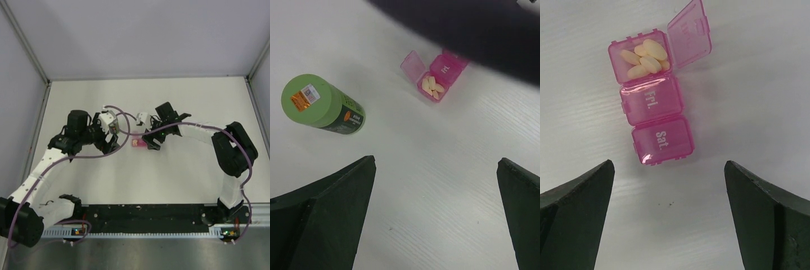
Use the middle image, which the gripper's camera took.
How much more forward travel do the fingers need to be level with the green bottle located at x=321, y=105? Reply in plain English.
Roughly 7.3 cm.

The green bottle located at x=321, y=105 left of the gripper?
yep

